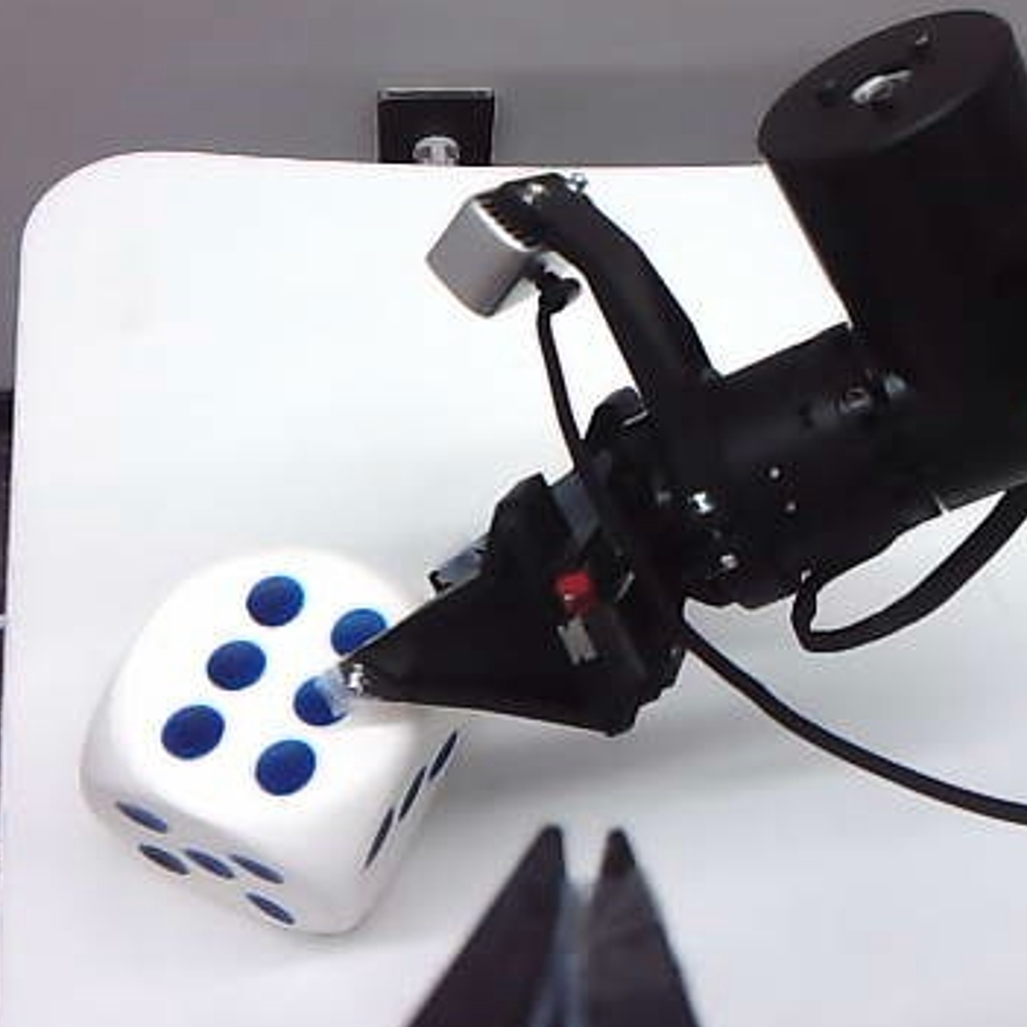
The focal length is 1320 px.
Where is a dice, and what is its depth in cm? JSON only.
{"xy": [276, 800], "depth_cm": 33.5}
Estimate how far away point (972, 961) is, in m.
0.425
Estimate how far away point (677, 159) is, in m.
1.131
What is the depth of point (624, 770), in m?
0.441
